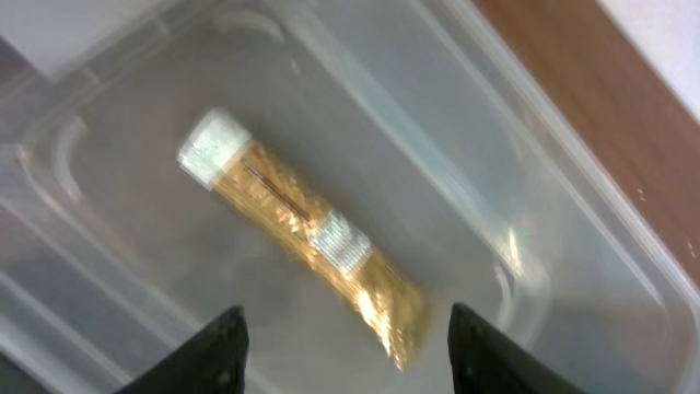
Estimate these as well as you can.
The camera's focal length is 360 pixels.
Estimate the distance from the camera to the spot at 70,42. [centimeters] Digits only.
15.5
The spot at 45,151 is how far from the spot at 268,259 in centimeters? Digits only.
12.6
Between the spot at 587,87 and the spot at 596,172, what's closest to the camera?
spot at 596,172
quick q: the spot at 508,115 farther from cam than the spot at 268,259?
no
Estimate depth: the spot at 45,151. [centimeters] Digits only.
17.8
